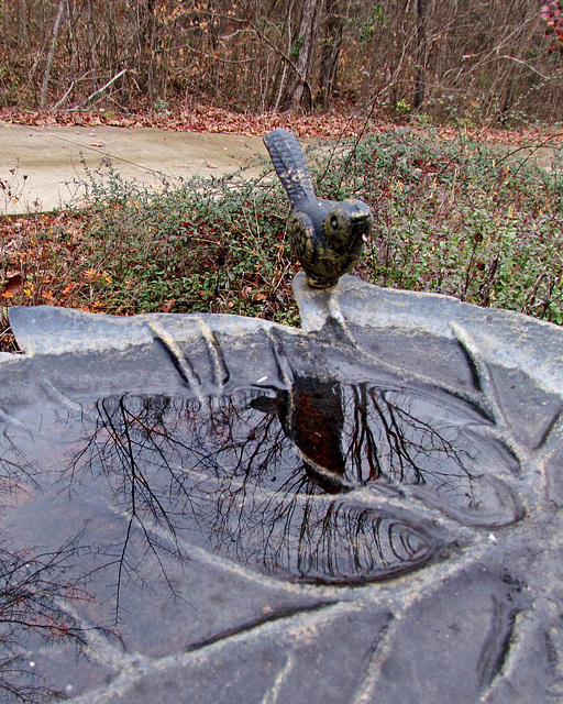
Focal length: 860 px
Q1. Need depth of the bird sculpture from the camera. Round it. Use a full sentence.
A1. The bird sculpture sits 51 centimeters from the camera.

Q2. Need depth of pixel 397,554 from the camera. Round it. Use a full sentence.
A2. Pixel 397,554 sits 38 centimeters from the camera.

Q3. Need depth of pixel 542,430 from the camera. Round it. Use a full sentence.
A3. Pixel 542,430 sits 44 centimeters from the camera.

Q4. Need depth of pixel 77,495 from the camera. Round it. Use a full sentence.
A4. Pixel 77,495 sits 40 centimeters from the camera.

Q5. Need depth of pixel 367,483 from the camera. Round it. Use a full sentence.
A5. Pixel 367,483 sits 42 centimeters from the camera.

